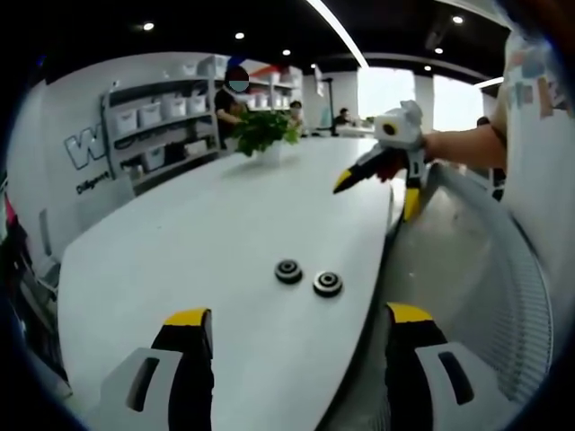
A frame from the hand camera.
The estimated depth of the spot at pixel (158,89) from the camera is 148.4 cm.
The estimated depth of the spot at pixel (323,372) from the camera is 17.0 cm.
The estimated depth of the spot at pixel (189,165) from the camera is 236.0 cm.
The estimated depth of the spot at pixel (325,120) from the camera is 203.2 cm.
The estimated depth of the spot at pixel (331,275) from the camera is 28.1 cm.
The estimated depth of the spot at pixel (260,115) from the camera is 82.5 cm.
